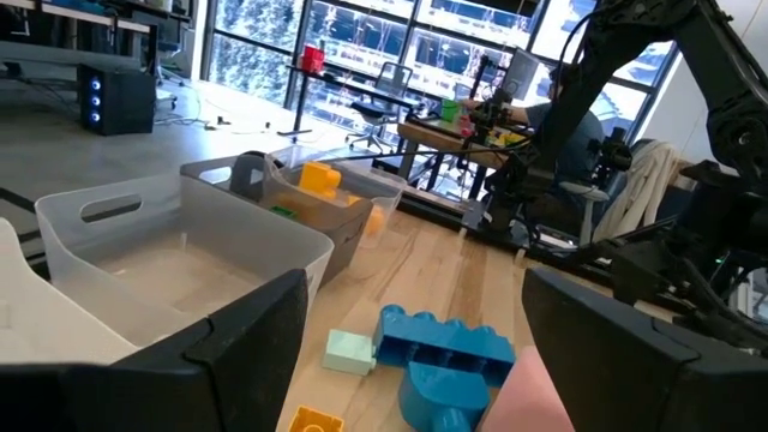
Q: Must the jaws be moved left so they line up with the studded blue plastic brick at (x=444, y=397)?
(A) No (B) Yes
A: (A) No
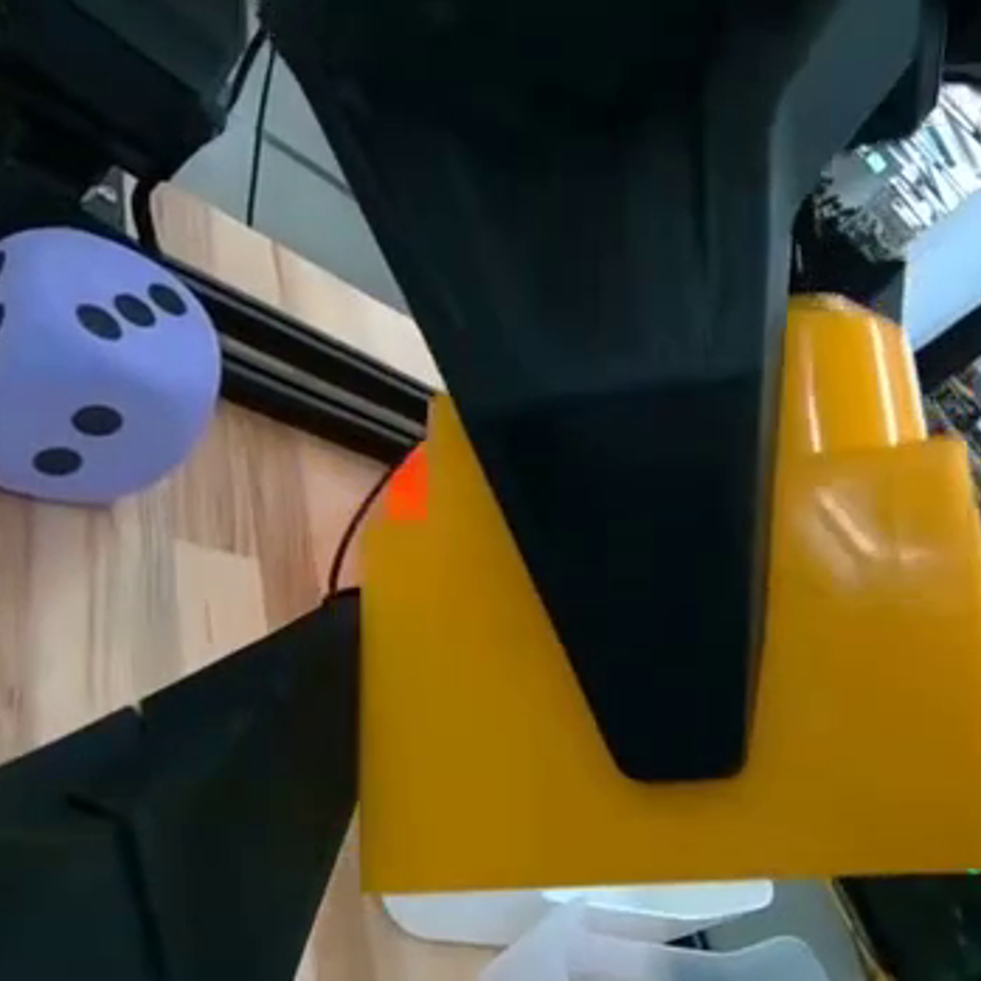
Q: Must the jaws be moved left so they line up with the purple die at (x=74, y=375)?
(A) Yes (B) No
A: (A) Yes
